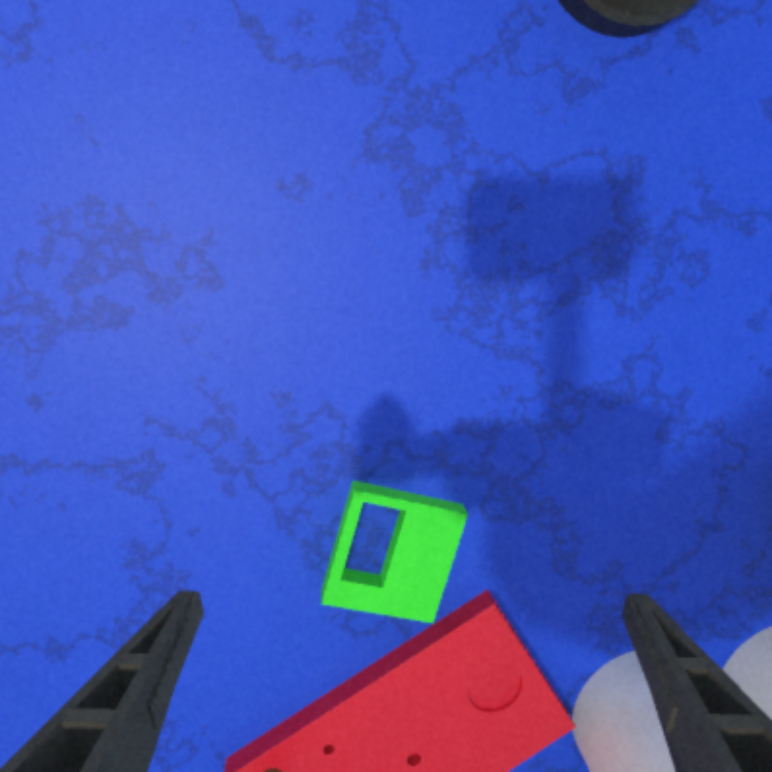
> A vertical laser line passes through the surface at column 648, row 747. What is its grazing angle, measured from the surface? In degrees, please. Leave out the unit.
0
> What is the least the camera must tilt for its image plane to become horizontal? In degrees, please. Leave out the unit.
15
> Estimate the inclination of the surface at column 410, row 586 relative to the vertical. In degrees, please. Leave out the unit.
90
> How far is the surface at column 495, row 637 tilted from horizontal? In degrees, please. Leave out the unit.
0
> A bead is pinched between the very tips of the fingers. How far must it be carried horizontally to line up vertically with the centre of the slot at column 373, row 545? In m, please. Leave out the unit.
0.092
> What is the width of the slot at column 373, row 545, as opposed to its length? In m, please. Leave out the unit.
0.024
